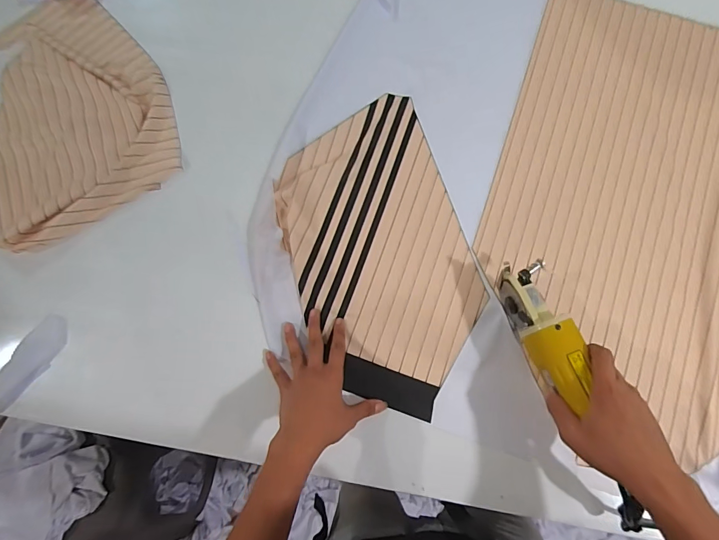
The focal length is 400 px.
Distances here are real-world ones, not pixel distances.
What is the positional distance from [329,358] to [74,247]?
1.321ft

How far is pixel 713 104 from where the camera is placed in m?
0.604

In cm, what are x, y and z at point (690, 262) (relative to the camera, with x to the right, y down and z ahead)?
(45.8, -0.9, 54.6)

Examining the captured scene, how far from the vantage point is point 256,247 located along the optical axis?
56.2 centimetres

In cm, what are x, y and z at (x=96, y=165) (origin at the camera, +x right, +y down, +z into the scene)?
(-39.4, -15.5, 60.7)

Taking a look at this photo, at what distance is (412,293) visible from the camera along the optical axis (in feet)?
1.795

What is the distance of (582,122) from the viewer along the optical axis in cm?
60.1

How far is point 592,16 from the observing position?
0.646 m

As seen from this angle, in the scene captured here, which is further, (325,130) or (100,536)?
(100,536)

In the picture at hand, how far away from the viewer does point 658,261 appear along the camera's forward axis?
54.9 centimetres

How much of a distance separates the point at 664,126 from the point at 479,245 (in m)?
0.335

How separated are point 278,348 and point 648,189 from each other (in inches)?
22.50

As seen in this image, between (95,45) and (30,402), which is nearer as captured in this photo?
(30,402)

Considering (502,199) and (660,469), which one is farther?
(502,199)

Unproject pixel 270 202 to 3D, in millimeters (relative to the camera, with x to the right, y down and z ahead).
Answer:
(-128, -96, 577)

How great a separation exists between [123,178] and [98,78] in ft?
0.578

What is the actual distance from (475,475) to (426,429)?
83 mm

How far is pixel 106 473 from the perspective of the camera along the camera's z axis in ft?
2.817

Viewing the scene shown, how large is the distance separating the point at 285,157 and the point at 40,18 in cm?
49.5

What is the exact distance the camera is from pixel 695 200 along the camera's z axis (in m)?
0.568

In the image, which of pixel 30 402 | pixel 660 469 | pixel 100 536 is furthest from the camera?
pixel 100 536

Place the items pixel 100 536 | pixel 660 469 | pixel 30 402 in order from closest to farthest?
pixel 660 469, pixel 30 402, pixel 100 536

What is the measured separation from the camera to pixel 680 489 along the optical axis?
0.342 metres
